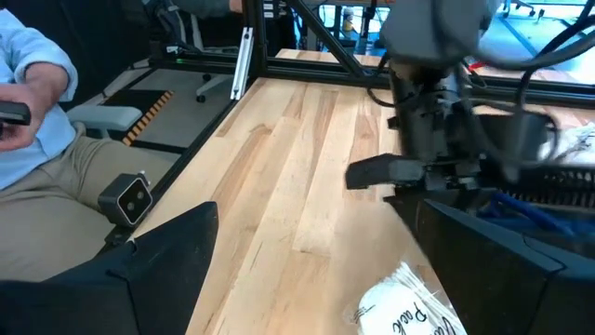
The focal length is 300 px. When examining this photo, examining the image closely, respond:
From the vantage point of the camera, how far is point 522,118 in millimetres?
215

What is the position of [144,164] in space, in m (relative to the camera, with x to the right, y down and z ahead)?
(-0.376, -0.004, 0.750)

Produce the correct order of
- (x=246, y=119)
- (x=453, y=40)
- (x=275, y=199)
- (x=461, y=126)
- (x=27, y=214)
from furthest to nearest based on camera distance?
1. (x=27, y=214)
2. (x=246, y=119)
3. (x=275, y=199)
4. (x=461, y=126)
5. (x=453, y=40)

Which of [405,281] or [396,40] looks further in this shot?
[405,281]

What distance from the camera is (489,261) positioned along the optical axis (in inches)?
2.90

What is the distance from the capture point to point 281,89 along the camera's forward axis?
0.640 meters

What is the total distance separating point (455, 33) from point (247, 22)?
49.8 cm

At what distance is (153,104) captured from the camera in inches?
91.85

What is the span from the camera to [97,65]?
2.545 m

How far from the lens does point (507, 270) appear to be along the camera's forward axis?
0.068 meters

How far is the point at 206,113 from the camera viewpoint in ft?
7.431

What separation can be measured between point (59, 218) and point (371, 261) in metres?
0.649

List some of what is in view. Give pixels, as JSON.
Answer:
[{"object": "seated person", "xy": [37, 93]}]

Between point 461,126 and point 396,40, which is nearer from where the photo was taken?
point 396,40

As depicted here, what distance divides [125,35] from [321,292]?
333.7 centimetres

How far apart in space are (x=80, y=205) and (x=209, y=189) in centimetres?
47.7

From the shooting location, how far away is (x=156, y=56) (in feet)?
2.339

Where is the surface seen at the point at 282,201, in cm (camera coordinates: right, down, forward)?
(-1.8, 4.6, 39.4)
